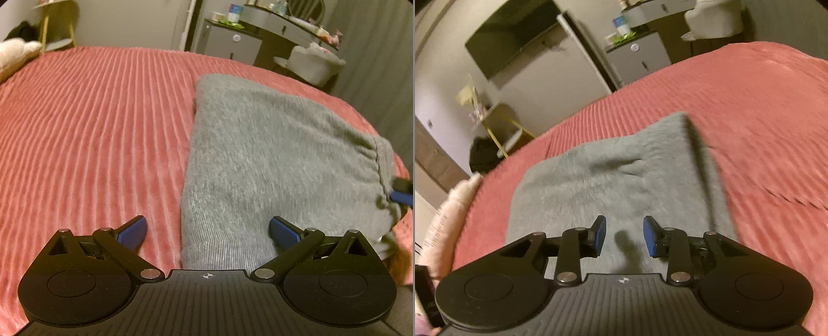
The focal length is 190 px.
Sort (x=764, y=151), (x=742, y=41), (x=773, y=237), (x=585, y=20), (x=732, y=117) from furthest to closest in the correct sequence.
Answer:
1. (x=585, y=20)
2. (x=742, y=41)
3. (x=732, y=117)
4. (x=764, y=151)
5. (x=773, y=237)

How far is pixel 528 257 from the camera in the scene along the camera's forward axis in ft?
0.217

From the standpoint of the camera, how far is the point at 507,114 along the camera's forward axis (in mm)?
1804

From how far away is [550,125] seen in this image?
195.7 centimetres

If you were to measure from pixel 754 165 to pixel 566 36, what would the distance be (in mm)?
1835

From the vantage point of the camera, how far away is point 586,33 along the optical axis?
1.260m

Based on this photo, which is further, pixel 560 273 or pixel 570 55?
pixel 570 55

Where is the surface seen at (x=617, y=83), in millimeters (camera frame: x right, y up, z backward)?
(-74, 764, -1413)

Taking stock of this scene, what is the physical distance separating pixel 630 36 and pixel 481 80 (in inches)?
64.43

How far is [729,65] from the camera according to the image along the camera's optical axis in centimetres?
37.9

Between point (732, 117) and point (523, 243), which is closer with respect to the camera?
point (523, 243)

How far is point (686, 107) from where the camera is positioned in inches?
13.21

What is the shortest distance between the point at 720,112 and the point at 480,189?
0.874m

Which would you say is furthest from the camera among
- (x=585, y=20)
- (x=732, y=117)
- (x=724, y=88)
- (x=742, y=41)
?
(x=585, y=20)

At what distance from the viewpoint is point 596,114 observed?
1.591 feet

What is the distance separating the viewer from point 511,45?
1.229 m

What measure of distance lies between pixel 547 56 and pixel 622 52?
819mm

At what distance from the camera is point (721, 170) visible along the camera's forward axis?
8.23 inches

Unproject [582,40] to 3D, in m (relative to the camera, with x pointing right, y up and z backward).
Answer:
(-0.340, 1.078, -1.189)

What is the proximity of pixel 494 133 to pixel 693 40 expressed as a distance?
230.0cm

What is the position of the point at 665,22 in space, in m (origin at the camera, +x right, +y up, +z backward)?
(0.273, 1.093, -0.996)

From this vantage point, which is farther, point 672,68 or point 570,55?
point 570,55

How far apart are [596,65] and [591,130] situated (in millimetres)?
1208
